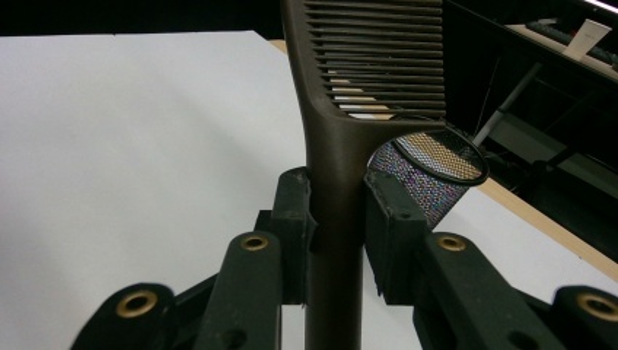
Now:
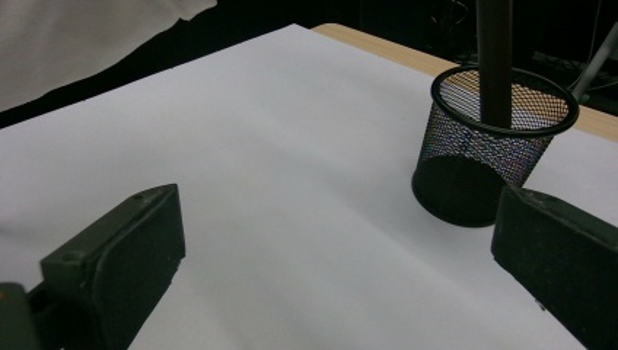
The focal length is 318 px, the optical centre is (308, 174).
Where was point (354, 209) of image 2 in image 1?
hidden
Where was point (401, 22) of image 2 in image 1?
hidden
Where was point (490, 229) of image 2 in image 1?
hidden
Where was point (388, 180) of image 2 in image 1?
hidden
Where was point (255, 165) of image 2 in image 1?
[199, 157]
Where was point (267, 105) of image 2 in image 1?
[217, 101]
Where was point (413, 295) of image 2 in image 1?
hidden
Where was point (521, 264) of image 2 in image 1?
on the gripper
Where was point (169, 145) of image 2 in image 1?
[103, 115]
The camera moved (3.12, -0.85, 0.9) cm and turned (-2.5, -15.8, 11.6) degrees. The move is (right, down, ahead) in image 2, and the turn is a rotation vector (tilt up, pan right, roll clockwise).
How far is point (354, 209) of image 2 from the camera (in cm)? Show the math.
In image 1: hidden, so can't triangulate
Depth by eye ≈ 27.2 cm
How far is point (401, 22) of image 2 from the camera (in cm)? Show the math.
In image 1: hidden, so can't triangulate
Depth by eye ≈ 142.0 cm
